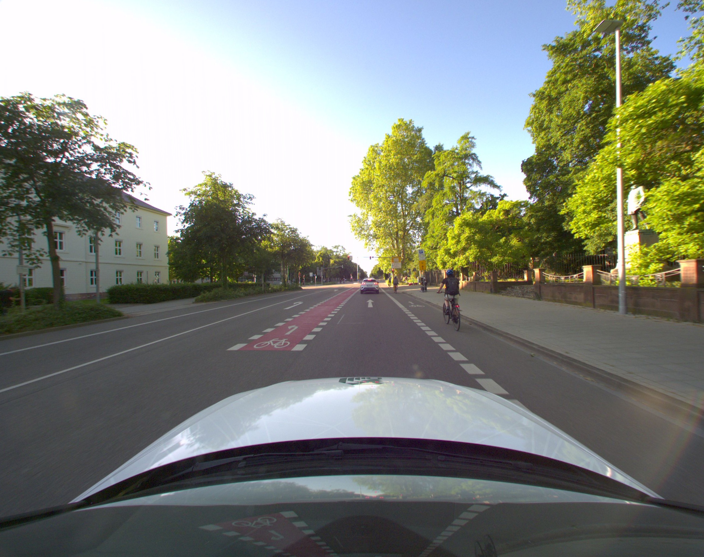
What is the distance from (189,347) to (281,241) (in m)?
34.9

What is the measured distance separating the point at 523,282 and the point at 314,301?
45.4 feet

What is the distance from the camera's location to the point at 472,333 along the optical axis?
6960 mm

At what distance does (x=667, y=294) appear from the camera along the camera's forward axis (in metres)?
7.04

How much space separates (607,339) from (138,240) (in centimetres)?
5038

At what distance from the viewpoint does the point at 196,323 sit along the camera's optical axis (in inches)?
385

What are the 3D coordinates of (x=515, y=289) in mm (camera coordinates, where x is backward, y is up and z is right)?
(-15961, -761, 9619)

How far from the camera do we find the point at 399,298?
60.0 ft

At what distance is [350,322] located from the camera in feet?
29.4

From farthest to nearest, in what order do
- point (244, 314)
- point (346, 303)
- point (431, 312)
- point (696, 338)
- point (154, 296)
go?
point (154, 296)
point (346, 303)
point (244, 314)
point (431, 312)
point (696, 338)

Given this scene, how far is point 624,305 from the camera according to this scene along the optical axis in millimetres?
7934

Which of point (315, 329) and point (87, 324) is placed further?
point (87, 324)

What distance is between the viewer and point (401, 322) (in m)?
8.79

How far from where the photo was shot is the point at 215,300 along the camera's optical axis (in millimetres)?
23119

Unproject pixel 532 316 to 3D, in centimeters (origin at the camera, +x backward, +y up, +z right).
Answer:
(-842, -124, 560)

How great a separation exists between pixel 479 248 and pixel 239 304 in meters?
17.8

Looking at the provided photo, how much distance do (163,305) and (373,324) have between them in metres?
20.7

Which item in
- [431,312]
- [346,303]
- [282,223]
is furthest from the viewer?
[282,223]

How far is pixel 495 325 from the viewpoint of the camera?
7.48 meters

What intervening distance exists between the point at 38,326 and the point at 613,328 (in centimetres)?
1837

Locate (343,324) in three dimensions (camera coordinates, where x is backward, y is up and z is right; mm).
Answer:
(-8476, -1516, -444)

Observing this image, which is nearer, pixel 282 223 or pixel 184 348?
pixel 184 348

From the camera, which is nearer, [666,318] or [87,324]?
[666,318]
